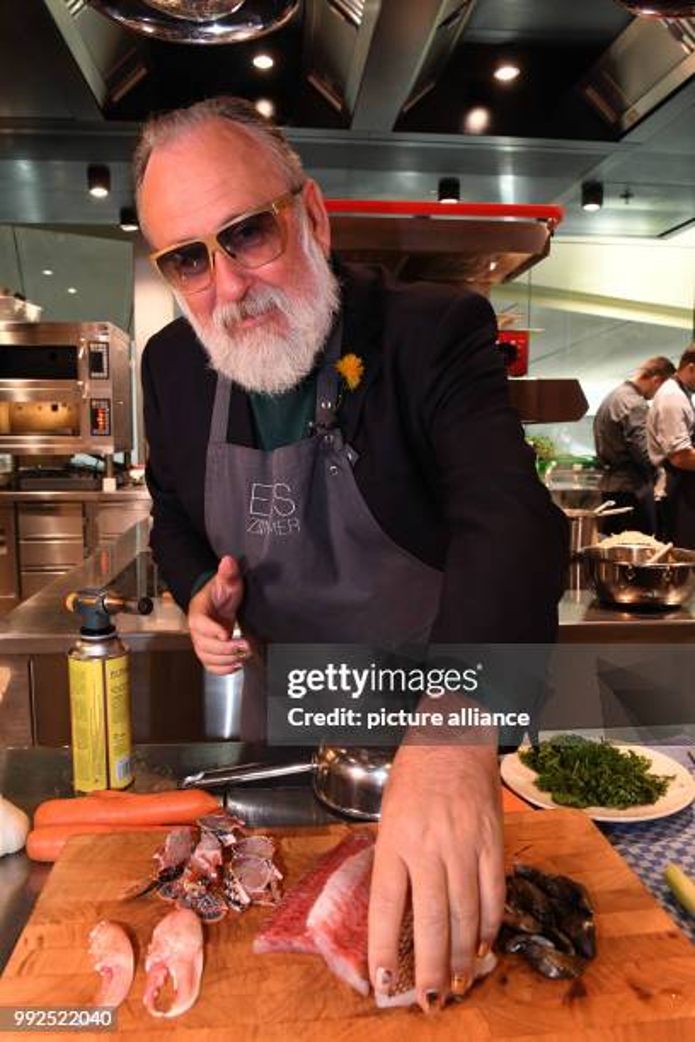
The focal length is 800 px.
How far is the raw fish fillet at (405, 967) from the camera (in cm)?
63.4
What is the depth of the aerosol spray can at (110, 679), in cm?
99.8
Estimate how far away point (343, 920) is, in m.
0.711
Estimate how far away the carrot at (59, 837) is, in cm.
90.1
